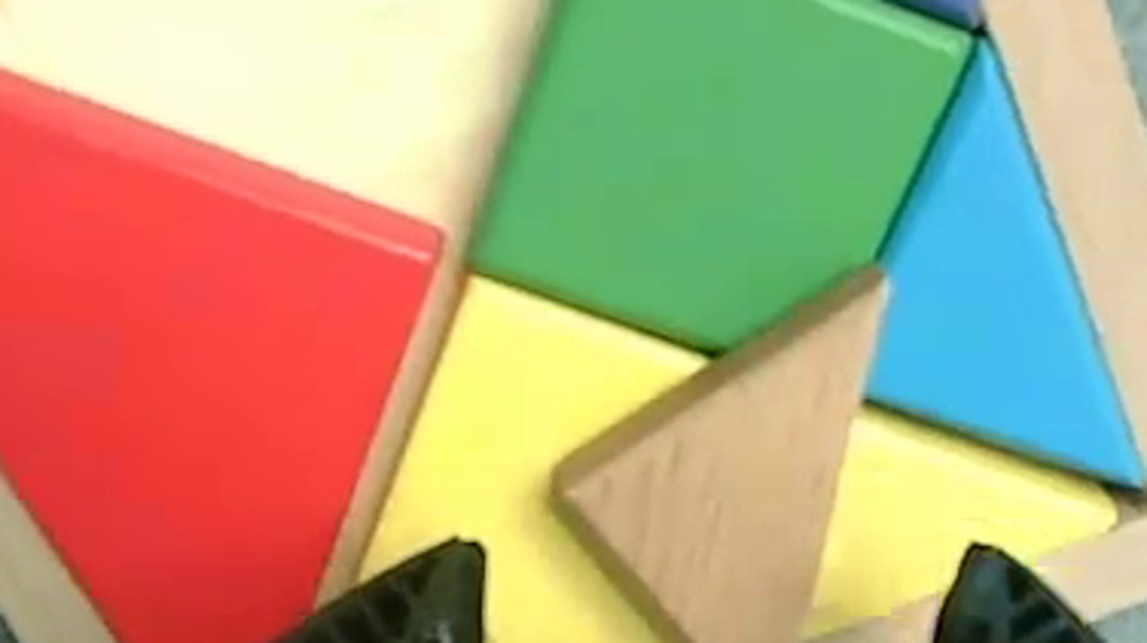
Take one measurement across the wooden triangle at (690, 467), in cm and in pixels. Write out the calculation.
Actual span ≈ 2.3 cm
Edge pixels: (585, 443), (835, 501)
Apparent span = √((835 − 585)² + (501 − 443)²) = 257 px
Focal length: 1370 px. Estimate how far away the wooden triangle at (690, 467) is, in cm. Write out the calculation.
Distance = focal length × actual span ÷ apparent span = 1370 × 2.3 ÷ 257 = 12.3 cm
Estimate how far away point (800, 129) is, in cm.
12.1
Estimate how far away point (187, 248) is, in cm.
12.5
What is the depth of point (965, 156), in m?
0.121
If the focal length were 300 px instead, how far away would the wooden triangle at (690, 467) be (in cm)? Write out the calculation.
Distance = focal length × actual span ÷ apparent span = 300 × 2.3 ÷ 257 = 2.7 cm
